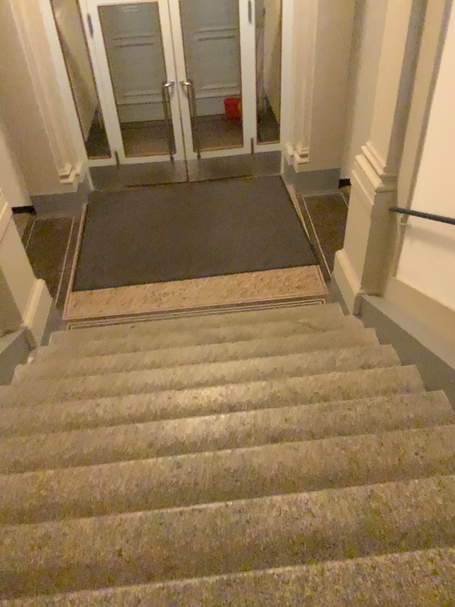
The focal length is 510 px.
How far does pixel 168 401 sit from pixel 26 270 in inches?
67.6

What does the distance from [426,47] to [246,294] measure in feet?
8.64

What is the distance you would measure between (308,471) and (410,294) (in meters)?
1.62

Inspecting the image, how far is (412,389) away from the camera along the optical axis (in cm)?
284

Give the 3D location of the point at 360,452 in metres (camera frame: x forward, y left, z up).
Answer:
(2.32, -0.61, -0.71)

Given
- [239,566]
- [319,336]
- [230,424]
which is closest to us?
[239,566]

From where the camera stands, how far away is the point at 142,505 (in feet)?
6.94

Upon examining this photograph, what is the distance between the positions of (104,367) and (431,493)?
7.45ft

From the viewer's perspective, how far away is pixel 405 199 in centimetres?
326

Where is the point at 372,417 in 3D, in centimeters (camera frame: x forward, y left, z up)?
(259, -74, -61)

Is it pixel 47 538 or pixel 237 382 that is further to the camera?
pixel 237 382

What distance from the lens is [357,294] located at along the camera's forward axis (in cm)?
414

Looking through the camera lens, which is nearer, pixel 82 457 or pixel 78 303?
pixel 82 457

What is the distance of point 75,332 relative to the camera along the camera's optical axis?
428cm

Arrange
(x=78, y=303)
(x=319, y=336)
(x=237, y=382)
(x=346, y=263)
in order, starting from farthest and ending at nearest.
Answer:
(x=78, y=303)
(x=346, y=263)
(x=319, y=336)
(x=237, y=382)

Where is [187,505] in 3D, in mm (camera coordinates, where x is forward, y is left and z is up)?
(2084, 161, -853)

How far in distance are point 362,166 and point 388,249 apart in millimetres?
616

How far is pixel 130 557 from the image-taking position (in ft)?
6.00

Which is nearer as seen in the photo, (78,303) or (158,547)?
(158,547)

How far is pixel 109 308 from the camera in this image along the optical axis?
4.73 meters

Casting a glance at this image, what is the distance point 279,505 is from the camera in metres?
1.98

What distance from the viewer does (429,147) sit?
9.74 ft

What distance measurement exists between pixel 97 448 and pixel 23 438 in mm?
447
